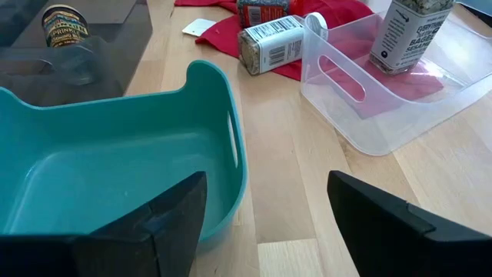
[request] Does aligning the hand with the teal tray at [115, 177] involve moving right?
[reply] No
[request] How far should I advance the hand so its fingertips are level with the teal tray at [115, 177]?
[reply] 10.6 centimetres
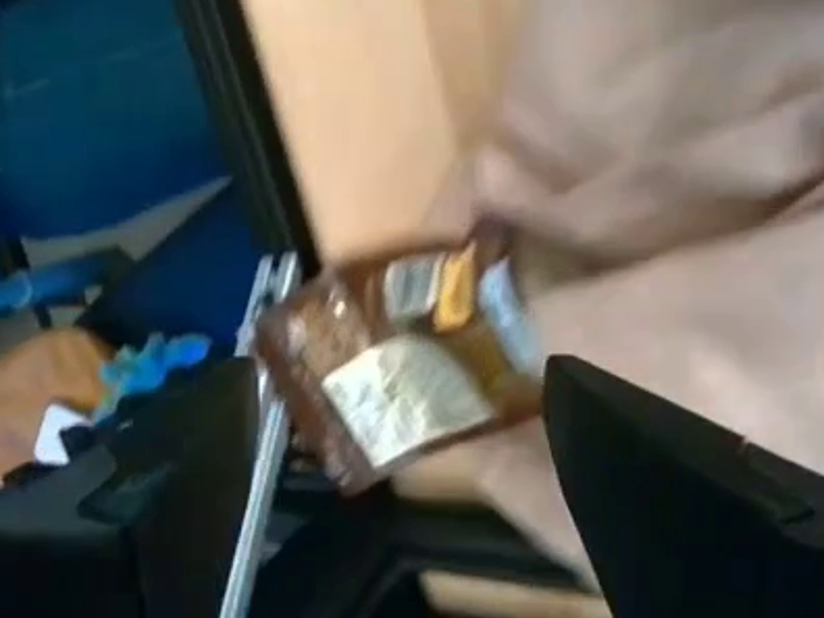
[request] How far should I advance the hand so its fingertips are level with the brown packet at [402, 363]?
[reply] 12.8 centimetres
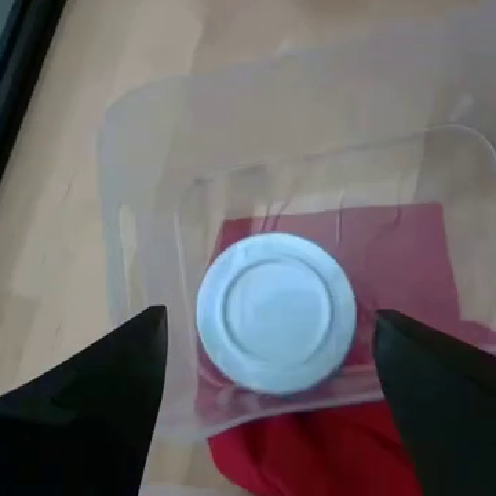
[request] How far should I advance the hand so its fingertips are level with the white-capped bottle at [273, 313]?
[reply] 1.5 centimetres
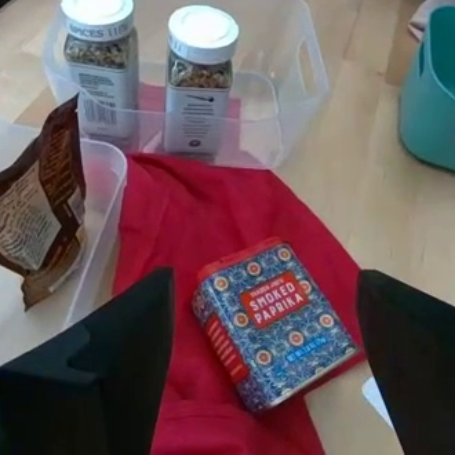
[request] How far should I advance the hand so its fingertips are level with the brown packet at [31, 214]?
[reply] 11.8 centimetres
